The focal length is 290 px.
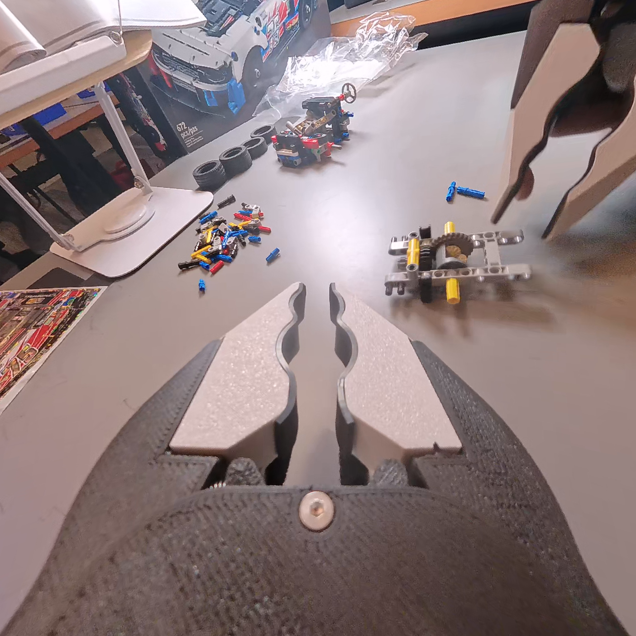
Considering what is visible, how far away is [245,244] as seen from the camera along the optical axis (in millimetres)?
299

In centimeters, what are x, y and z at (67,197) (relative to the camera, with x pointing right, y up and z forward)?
(-173.1, 84.1, 199.6)

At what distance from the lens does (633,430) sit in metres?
0.130

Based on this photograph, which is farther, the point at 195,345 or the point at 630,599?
the point at 195,345

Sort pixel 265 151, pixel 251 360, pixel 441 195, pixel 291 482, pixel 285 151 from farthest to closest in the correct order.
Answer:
pixel 265 151, pixel 285 151, pixel 441 195, pixel 291 482, pixel 251 360

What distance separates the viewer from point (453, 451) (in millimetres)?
64

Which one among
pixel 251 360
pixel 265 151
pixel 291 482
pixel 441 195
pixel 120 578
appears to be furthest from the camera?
pixel 265 151

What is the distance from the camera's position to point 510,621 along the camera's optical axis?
0.131 ft

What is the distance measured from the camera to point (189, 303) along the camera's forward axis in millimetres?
266

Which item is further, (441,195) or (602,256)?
(441,195)

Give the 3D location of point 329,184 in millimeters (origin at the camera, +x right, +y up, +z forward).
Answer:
(14, 155, 331)

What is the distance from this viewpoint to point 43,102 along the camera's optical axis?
0.892 feet

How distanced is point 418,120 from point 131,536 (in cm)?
46.7

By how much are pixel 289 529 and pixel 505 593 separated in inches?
1.28

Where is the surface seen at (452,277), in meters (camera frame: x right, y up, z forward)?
(0.087, 0.026, 0.184)

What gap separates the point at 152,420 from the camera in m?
0.070

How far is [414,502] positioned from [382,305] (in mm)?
164

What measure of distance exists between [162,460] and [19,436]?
25.6 centimetres

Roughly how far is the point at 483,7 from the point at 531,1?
7.0cm

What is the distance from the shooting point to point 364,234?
0.261m

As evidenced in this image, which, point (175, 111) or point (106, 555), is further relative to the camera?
point (175, 111)

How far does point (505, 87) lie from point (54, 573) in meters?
0.544

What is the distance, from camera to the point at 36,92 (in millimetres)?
260
